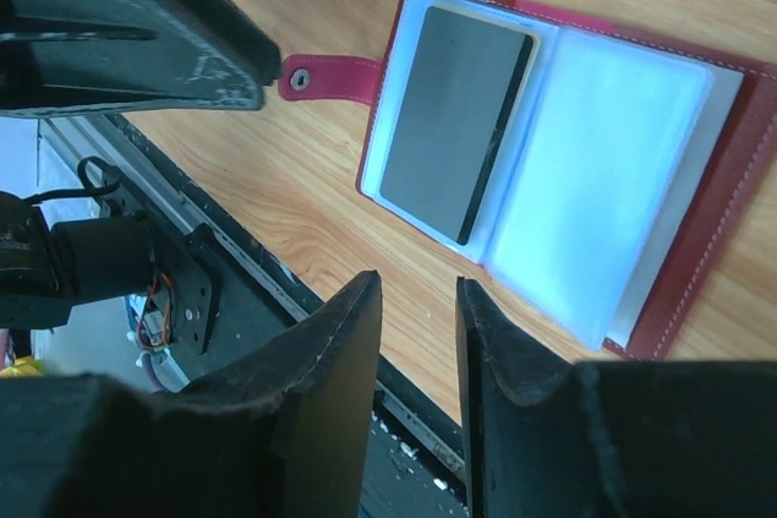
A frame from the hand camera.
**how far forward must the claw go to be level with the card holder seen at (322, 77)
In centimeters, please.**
11.6 centimeters

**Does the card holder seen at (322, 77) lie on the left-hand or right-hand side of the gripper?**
left

